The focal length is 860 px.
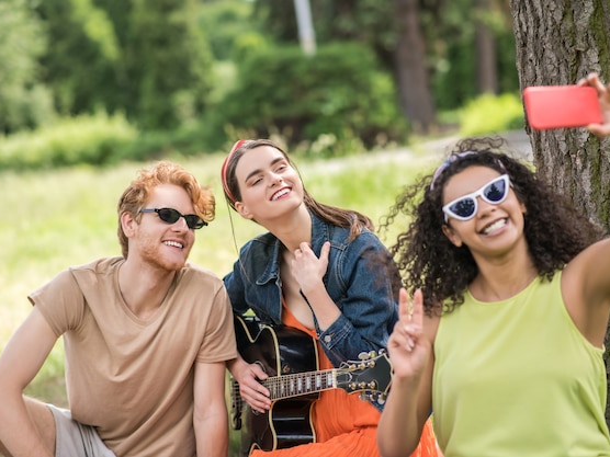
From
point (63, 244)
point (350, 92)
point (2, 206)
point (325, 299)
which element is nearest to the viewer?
point (325, 299)

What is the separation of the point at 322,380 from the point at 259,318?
21.3 inches

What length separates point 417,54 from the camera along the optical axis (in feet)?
76.9

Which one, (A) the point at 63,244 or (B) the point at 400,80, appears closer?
(A) the point at 63,244

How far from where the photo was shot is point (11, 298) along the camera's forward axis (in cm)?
795

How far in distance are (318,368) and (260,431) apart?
41 centimetres

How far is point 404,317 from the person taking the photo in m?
2.34

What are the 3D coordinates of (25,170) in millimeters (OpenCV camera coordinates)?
(-8793, -1831, 26889)

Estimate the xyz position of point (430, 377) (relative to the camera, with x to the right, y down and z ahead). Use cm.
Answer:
(37, 44, 255)

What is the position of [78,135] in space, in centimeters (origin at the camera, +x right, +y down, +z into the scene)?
(-777, -320, 2933)

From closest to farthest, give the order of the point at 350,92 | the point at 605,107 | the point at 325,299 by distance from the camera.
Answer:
the point at 605,107 → the point at 325,299 → the point at 350,92

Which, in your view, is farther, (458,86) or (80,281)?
(458,86)

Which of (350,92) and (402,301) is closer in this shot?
(402,301)

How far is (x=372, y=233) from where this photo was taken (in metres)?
3.38

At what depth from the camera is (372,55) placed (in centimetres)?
2200

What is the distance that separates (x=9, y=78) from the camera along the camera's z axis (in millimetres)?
32443

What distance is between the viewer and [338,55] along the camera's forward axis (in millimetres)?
20829

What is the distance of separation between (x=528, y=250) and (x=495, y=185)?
0.76 feet

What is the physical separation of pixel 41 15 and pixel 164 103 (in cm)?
1069

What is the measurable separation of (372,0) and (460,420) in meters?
20.5

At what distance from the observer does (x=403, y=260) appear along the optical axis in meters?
2.79

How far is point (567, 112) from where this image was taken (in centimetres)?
222

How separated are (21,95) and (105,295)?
34.0 m
